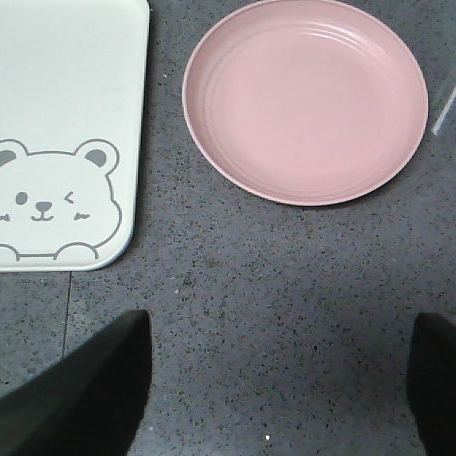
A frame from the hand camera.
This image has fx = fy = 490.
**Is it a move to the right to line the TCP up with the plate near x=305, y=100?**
yep

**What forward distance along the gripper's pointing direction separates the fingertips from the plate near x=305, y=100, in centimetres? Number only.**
32.9

